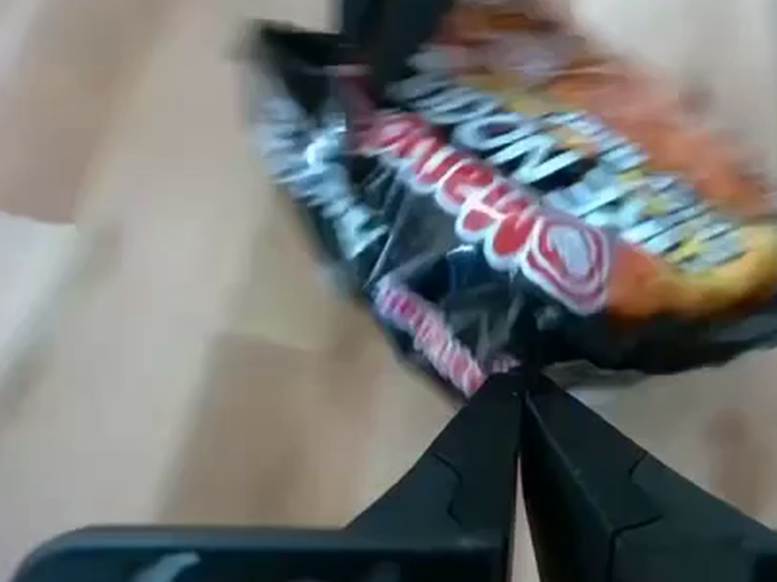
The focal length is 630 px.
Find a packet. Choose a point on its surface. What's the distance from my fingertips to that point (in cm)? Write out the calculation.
Where the fingertips would meet: at (524, 405), depth: about 11.0 cm
Packet: at (553, 231), depth: about 12.6 cm
Forward = object depth - fingertip depth = 12.6 - 11.0 = 1.6 cm
Right of the fingertips: about 0.8 cm
Down from the fingertips: about -3.2 cm
Straight-line distance = sqrt(forward^2 + right^2 + down^2) = sqrt(1.6^2 + 0.8^2 + (-3.2)^2) = 3.7 cm
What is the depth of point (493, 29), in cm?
17.3
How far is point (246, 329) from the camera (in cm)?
16.5
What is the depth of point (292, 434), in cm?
15.8
